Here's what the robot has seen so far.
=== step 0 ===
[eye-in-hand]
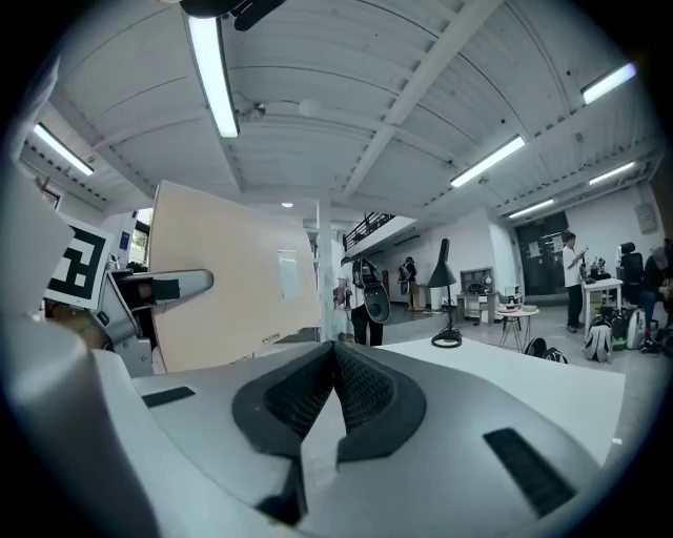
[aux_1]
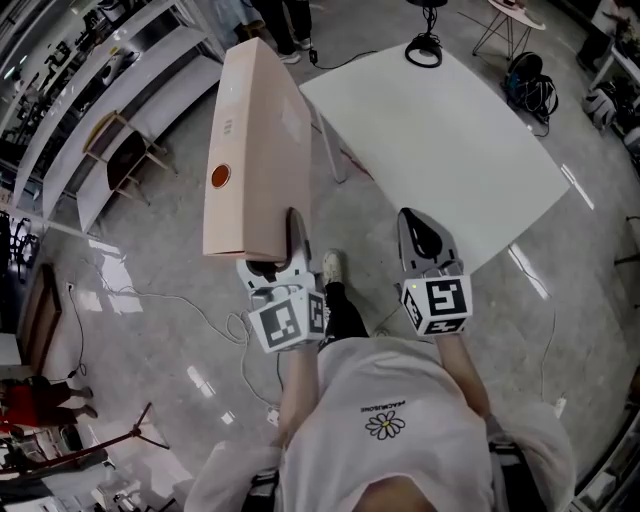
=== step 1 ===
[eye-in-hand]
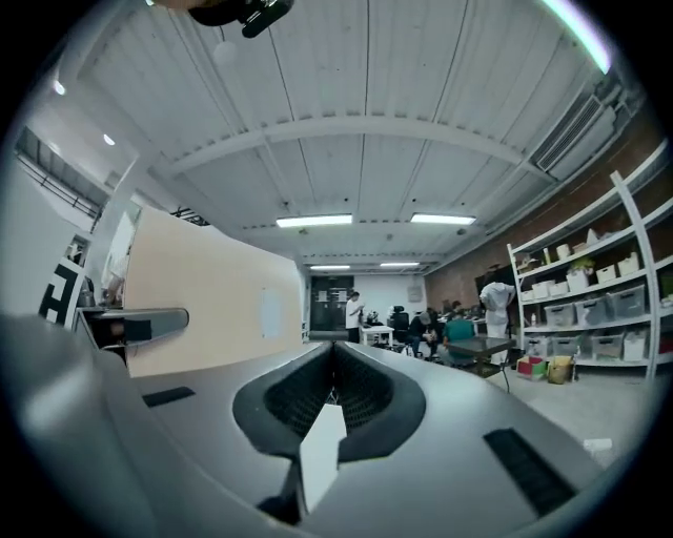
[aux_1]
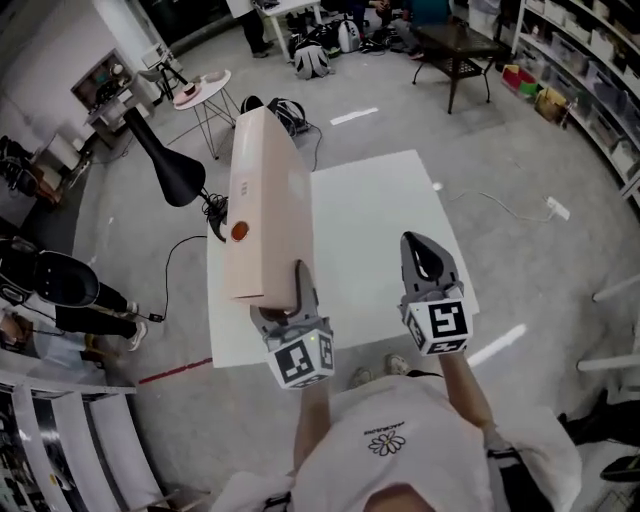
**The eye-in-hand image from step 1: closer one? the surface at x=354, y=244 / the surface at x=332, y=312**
the surface at x=354, y=244

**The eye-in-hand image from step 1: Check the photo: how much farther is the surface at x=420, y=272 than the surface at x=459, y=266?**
101 cm

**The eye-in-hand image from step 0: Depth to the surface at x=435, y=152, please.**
189 cm

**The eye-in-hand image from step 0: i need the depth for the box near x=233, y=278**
21 cm

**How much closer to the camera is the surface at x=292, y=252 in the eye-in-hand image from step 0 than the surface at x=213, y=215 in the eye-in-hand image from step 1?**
233 cm

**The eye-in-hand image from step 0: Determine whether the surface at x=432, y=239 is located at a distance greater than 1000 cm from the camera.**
no

